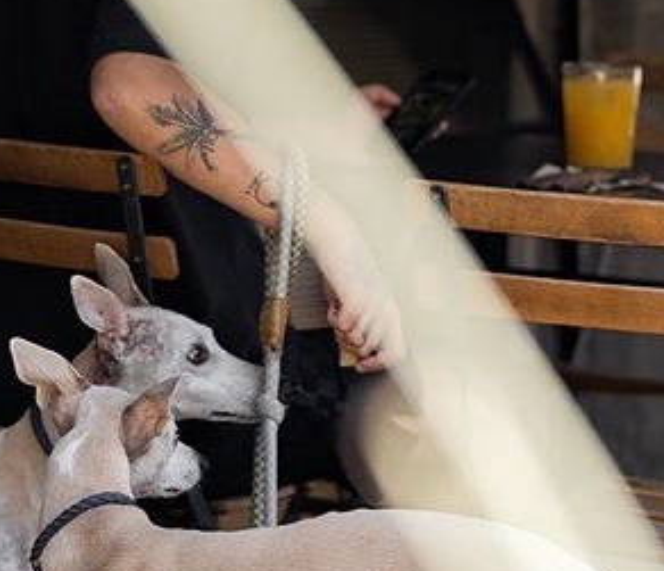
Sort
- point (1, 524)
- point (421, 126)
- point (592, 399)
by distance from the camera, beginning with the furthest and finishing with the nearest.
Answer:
point (592, 399)
point (421, 126)
point (1, 524)

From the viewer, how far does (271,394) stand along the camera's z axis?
9.17 metres

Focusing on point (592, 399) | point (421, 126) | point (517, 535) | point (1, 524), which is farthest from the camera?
point (592, 399)

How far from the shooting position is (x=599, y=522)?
949cm

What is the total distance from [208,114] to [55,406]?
1.05 meters

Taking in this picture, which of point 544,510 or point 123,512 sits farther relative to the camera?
point 544,510

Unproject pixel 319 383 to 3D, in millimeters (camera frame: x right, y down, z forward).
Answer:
(-19, 150, 9794)

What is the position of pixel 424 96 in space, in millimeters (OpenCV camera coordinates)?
(158, -324, 10942)

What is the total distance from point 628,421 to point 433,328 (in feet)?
16.3

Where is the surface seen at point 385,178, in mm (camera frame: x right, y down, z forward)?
(82, -165, 9824)

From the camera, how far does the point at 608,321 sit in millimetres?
8802

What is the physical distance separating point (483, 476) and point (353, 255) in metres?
1.12

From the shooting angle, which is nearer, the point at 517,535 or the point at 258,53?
the point at 517,535

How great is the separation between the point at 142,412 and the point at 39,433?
804 mm

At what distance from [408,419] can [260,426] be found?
625mm

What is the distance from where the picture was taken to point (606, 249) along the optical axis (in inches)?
518

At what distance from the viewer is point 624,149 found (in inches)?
431

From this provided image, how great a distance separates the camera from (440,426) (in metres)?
9.79

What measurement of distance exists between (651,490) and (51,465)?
7.00 feet

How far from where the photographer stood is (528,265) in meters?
14.2

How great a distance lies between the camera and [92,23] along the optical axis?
965cm

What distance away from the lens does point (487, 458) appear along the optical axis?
399 inches

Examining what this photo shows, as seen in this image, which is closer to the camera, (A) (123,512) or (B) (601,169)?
(A) (123,512)
